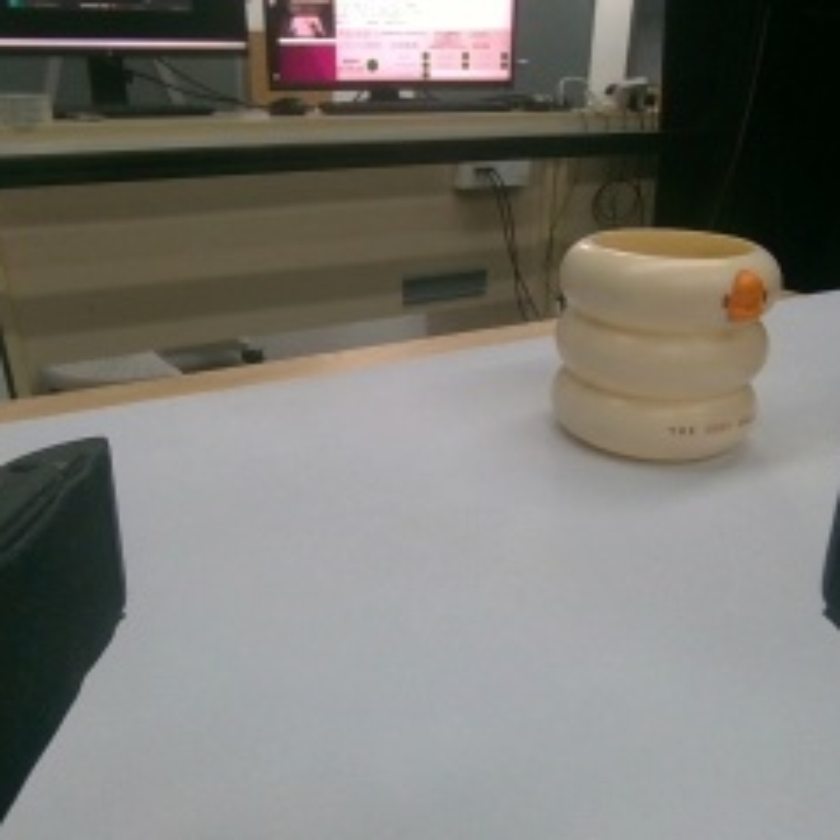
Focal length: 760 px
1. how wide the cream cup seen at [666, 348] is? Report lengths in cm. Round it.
10
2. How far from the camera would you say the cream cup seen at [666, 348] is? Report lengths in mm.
347
